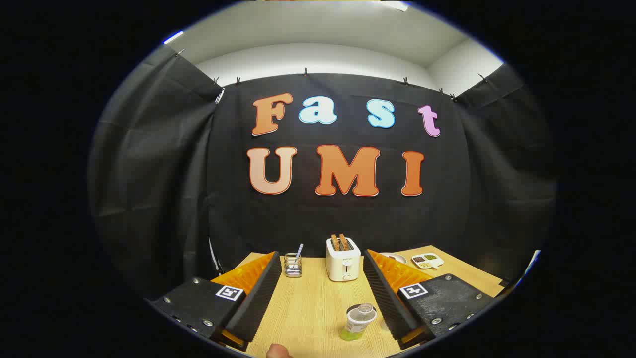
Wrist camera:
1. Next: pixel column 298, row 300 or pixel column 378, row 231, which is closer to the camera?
pixel column 298, row 300
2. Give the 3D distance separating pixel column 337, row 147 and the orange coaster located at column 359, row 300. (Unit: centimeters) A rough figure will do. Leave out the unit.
Not in this picture.
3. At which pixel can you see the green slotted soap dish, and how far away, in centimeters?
Green slotted soap dish not found.
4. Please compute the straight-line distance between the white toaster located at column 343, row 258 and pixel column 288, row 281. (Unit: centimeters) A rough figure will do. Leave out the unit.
24
